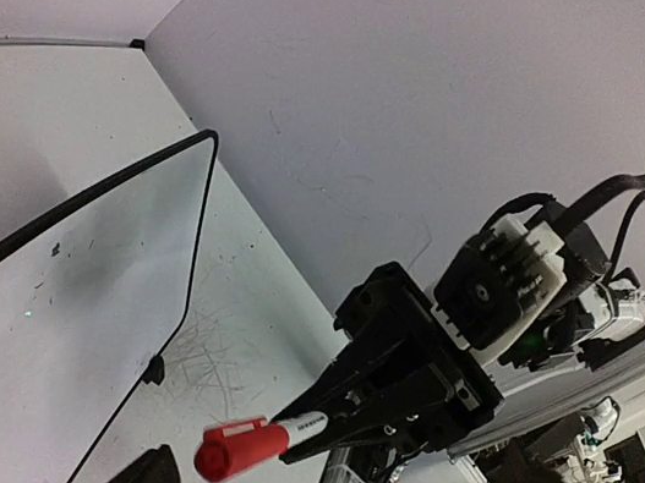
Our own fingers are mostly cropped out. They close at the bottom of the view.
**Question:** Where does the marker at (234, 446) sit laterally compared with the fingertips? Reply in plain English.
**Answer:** Looks like 0.028 m left.

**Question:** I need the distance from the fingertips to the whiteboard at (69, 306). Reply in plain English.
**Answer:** I'd put it at 0.180 m.

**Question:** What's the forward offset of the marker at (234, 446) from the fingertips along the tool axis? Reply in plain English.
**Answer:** The marker at (234, 446): 0.008 m.

